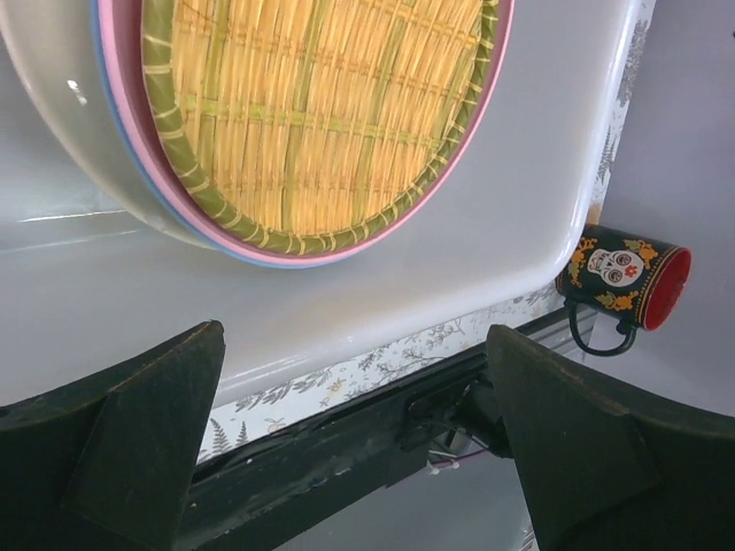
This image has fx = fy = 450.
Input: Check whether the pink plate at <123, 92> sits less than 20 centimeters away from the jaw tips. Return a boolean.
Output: True
